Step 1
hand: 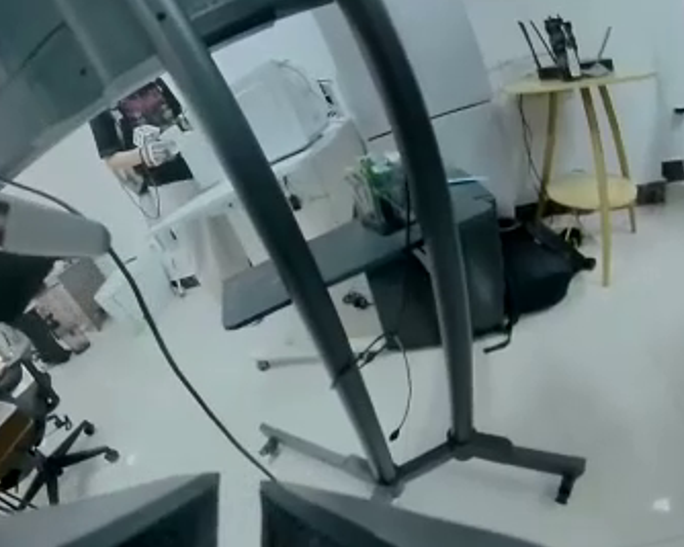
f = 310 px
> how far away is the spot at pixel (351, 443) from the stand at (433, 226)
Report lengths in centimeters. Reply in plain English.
approx 72.9 cm
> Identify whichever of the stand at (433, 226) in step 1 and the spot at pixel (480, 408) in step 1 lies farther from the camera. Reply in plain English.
The spot at pixel (480, 408) in step 1 lies farther out.
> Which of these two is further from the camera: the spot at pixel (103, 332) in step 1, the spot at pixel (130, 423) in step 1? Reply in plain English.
That's the spot at pixel (103, 332) in step 1.
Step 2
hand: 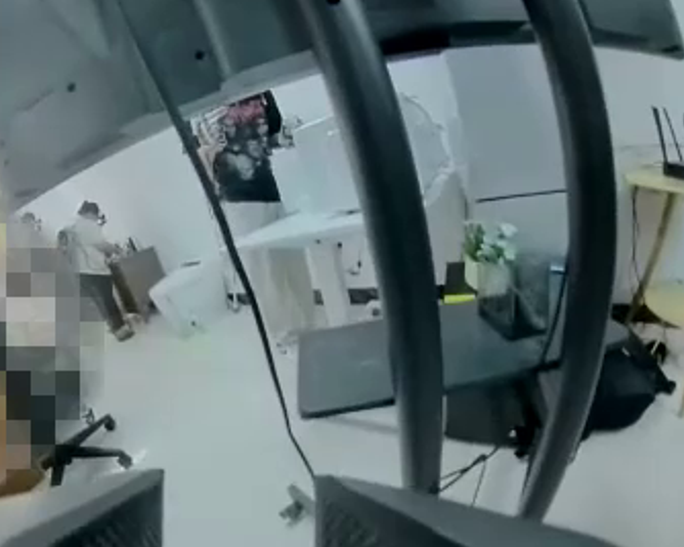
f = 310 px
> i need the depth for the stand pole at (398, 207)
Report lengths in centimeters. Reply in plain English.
About 24.6 cm.
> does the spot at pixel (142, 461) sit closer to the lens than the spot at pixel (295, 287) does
yep
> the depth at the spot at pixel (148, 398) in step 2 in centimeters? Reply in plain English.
The spot at pixel (148, 398) in step 2 sits about 146.7 cm away.
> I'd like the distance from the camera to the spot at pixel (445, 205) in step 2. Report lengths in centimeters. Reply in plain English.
Roughly 148.8 cm.
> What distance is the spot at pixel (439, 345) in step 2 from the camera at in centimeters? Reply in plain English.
It's about 29.2 cm away.
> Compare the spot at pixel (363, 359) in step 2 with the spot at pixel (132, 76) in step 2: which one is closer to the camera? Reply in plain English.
the spot at pixel (132, 76) in step 2
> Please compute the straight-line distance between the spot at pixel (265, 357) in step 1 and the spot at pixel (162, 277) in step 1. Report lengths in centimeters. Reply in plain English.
Approximately 171.7 cm.
